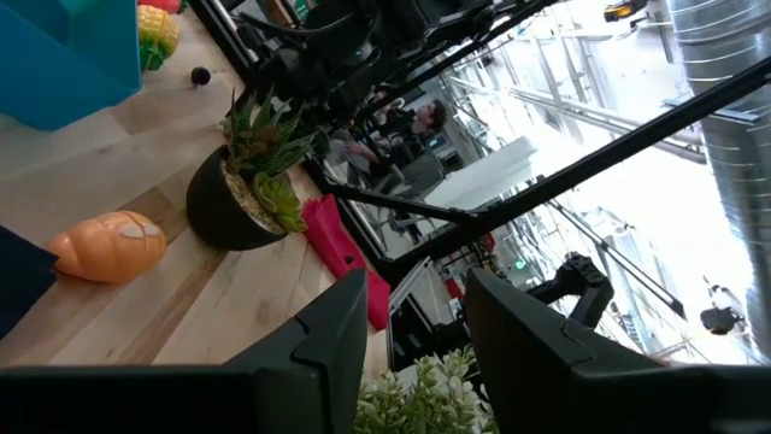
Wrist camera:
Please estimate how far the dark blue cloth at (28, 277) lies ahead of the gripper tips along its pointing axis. It's 7.6 centimeters.
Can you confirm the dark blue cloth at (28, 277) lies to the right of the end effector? No.
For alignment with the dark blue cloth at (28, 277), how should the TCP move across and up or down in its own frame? It's 19.2 centimeters left and 3.9 centimeters down.
